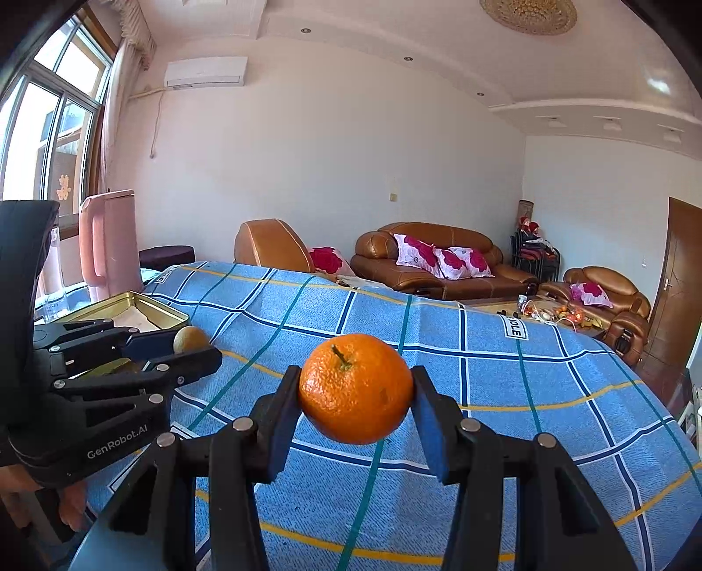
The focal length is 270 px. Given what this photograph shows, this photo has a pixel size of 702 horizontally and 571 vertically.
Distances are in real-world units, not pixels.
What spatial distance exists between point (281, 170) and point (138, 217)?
148.2cm

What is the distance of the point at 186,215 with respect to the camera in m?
2.066

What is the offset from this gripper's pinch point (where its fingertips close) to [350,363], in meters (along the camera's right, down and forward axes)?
(-0.003, -0.014, -0.032)

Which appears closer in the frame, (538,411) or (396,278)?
(538,411)

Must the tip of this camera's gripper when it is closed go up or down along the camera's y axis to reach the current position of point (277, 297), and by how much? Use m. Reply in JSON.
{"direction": "up", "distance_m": 0.045}

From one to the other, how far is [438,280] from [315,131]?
6.076 feet

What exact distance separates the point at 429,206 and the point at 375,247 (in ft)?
3.415

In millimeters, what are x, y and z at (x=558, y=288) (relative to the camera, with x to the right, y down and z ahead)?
(2370, -166, 2475)

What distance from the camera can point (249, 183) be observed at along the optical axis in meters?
2.207

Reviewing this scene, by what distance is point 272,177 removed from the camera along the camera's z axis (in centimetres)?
227.1

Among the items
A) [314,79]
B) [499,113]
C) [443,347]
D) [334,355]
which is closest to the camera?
[334,355]

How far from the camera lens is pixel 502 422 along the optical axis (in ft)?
0.711

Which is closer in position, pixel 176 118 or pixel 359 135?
pixel 176 118

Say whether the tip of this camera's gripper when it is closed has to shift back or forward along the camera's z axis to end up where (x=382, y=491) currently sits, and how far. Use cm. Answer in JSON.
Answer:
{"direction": "forward", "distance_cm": 2.8}

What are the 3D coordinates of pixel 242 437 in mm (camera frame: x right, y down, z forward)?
(-32, 39, 66)

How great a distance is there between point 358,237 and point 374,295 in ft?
8.312

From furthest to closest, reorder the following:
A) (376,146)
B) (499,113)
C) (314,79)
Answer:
(499,113) > (376,146) > (314,79)

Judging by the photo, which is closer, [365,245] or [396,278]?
[396,278]

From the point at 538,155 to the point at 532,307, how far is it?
345.9cm

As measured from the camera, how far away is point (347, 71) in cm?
207.9

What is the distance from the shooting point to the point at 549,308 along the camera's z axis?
1537 mm

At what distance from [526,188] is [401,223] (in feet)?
8.737

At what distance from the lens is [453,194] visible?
3.079 metres

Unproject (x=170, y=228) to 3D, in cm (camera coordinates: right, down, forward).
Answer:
(-173.4, -70.0, 203.5)

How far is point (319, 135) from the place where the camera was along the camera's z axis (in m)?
2.280

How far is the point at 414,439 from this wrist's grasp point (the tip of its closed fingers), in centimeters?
12.0

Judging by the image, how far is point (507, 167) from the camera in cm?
330.8
